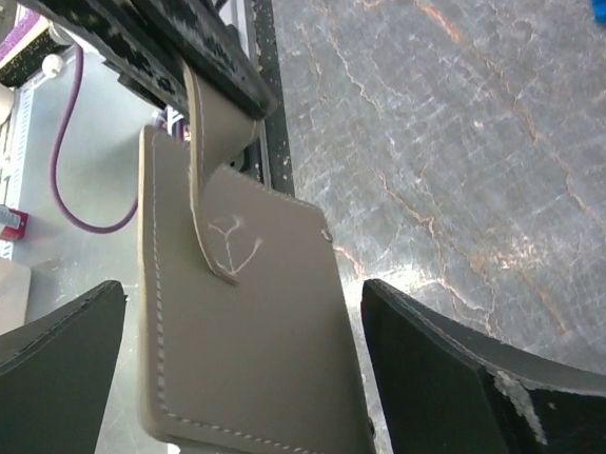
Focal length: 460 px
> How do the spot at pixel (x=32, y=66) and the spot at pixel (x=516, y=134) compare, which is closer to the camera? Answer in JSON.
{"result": "spot at pixel (x=516, y=134)"}
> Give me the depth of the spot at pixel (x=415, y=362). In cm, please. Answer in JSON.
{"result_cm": 10.7}
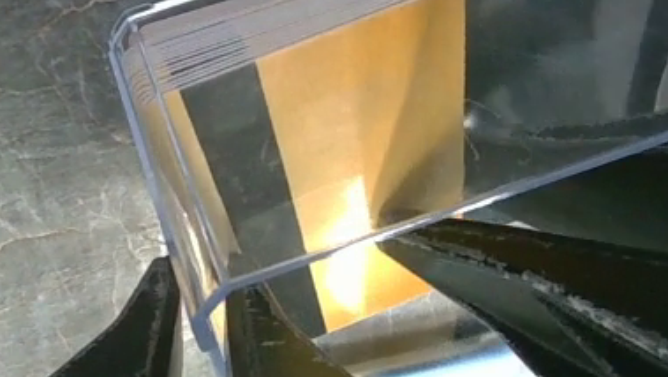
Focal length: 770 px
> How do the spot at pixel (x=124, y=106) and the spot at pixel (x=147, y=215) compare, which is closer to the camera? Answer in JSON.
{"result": "spot at pixel (x=124, y=106)"}
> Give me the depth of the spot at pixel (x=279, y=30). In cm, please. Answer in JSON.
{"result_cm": 12.9}
